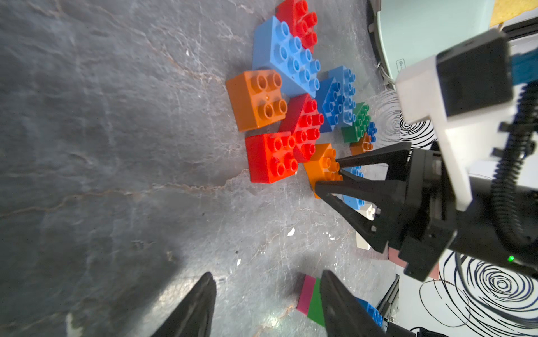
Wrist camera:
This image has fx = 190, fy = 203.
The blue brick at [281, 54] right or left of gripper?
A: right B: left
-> A
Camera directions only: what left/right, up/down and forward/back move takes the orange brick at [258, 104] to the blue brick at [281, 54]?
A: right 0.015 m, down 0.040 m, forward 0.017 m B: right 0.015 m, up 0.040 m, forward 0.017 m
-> B
